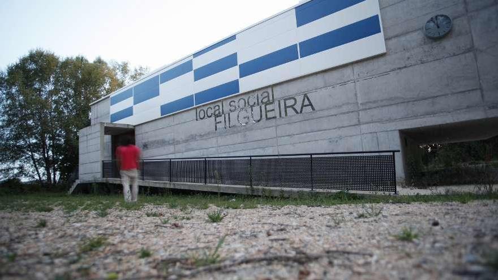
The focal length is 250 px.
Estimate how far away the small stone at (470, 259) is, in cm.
180.8
